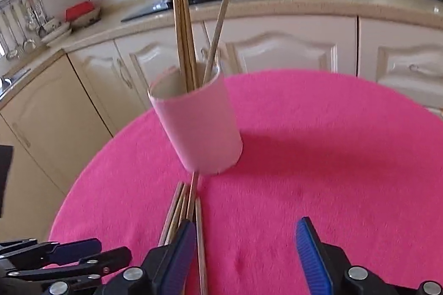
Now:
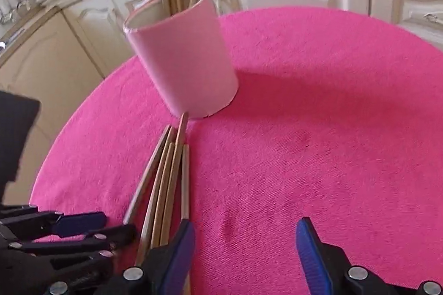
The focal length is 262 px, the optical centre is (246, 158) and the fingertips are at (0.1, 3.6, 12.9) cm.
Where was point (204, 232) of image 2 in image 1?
[219, 269]
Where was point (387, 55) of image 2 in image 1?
[373, 114]
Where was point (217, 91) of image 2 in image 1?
[226, 151]
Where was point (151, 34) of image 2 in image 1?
[173, 104]
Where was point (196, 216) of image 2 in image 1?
[211, 257]
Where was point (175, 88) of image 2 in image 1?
[190, 149]
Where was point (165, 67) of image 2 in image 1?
[182, 132]
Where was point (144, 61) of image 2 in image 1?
[165, 126]
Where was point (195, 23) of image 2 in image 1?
[209, 95]
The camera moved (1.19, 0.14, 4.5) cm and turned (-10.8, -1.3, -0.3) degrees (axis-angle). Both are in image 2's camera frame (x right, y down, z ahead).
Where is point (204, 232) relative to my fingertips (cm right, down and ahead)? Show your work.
In image 1: (219, 269)
Lens distortion: small
Without the rotation = (219, 269) rotated by (10.8, 1.3, 0.3) degrees = (226, 214)
Shift in x = 226 - 204 = 22 px
Pixels from centre = 226 - 246 = -20 px
Depth = (focal length * move right - pixels from centre * move ahead) / shift = (262 * 1.19 - (-20) * 4.5) / 22 = (311.78 - (-90)) / 22 = 401.78 / 22 = 18.3 cm
Right of the camera: about -3.1 cm
Down from the camera: about 5.5 cm
Offset = (right, down, depth) - fingertips = (-3.1, 5.5, 18.3) - (0.1, 3.6, 12.9) = (-3.2, 1.9, 5.4) cm
Between the fingers? no
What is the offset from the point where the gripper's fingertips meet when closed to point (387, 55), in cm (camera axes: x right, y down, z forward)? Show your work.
In image 1: (373, 114)
Lens distortion: too large to triangulate
Depth by eye: about 24.7 cm
Right of the camera: about 16.0 cm
Down from the camera: about -11.6 cm
Offset = (right, down, depth) - fingertips = (16.0, -11.6, 24.7) - (0.1, 3.6, 12.9) = (15.9, -15.2, 11.8) cm
Between the fingers? no
